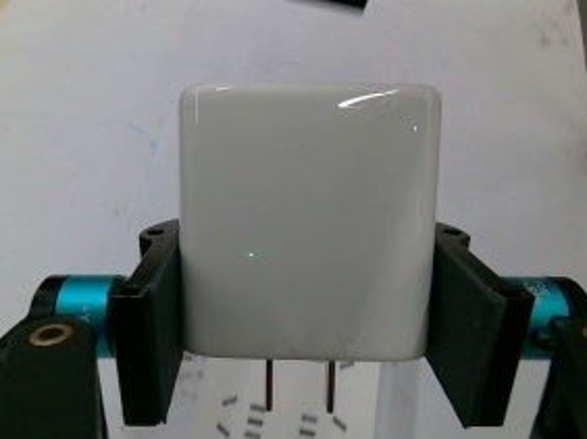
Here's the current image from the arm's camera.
- Depth of the white charger from the viewer? Use cm.
- 7.8 cm
- Can you estimate how wide the white charger actually is? Use cm.
- 4.4 cm
